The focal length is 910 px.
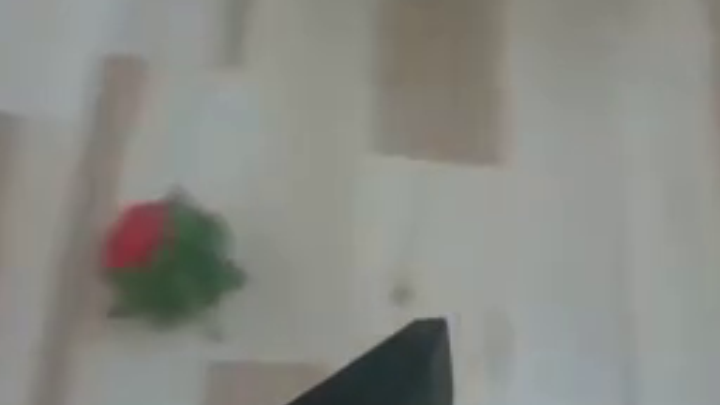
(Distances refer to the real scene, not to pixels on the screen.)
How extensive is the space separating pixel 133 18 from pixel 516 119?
134 millimetres

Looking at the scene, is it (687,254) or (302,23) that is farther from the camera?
(302,23)

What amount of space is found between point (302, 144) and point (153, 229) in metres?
0.069

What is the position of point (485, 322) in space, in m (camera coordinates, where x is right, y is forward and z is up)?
(0.041, 0.297, -0.039)

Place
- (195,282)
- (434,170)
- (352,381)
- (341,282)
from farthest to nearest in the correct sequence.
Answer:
(434,170), (341,282), (195,282), (352,381)

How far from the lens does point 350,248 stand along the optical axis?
0.303 meters

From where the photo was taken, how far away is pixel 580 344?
0.297m

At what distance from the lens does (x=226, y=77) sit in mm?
326

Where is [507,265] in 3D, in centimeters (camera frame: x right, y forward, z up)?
(5.0, 30.6, -2.1)

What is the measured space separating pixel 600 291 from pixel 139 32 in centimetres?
17.8

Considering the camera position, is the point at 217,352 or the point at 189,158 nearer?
the point at 217,352

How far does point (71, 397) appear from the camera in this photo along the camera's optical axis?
0.274 metres

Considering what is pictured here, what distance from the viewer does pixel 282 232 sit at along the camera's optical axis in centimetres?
30.3

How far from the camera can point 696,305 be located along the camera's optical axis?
30.8 cm

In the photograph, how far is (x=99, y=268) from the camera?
291 mm

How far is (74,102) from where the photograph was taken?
0.314 m

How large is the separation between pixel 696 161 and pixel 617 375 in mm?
95

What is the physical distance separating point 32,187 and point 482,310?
5.51 inches

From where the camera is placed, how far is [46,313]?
283mm

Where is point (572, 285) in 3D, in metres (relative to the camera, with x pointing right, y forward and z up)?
(0.072, 0.306, -0.028)

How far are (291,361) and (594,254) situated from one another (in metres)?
0.108

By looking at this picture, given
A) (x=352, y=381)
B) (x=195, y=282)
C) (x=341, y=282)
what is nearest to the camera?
(x=352, y=381)
